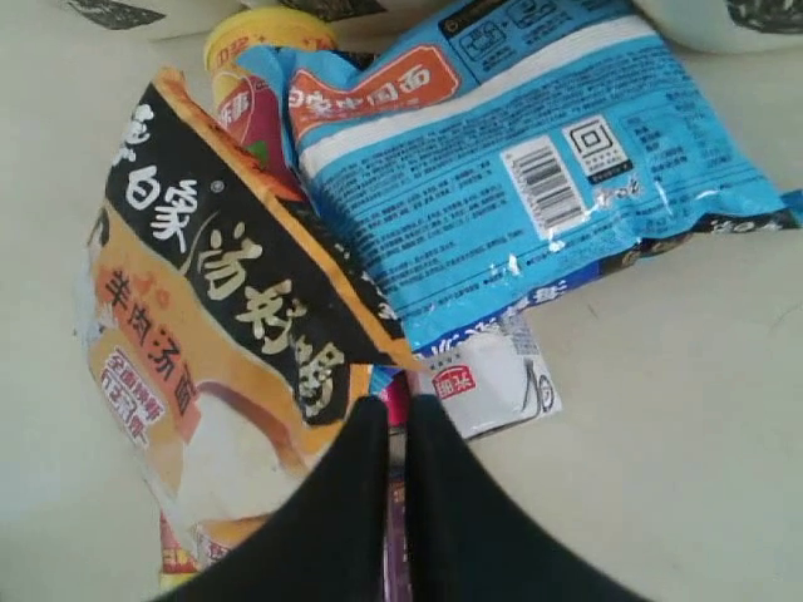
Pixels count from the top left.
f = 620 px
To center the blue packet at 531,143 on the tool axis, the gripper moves 5 cm to the right and 4 cm up.
